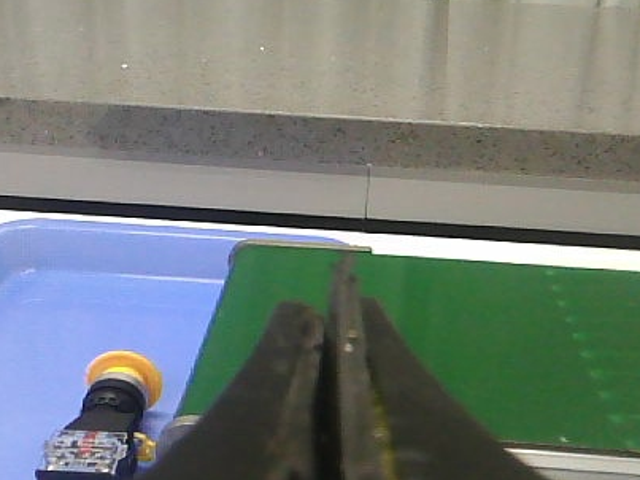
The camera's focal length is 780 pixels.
I'm trying to figure out if the button at x=104, y=421 or the point at x=420, y=151 is closer to the camera. Which? Answer in a sentence.

The button at x=104, y=421 is nearer.

Is the green conveyor belt at x=562, y=352 at less than 90 centimeters from the camera? Reply YES or NO.

YES

Find the depth of the point at x=170, y=100. In cm, please. Answer in a sentence.

The camera is 60.5 centimeters from the point at x=170, y=100.

The point at x=269, y=250 and the point at x=388, y=154: which of them is farther from the lens? Tell me briefly.

The point at x=388, y=154, by depth.

which is nearer, the point at x=21, y=363 or the point at x=227, y=360
Answer in a sentence.

The point at x=227, y=360 is nearer.

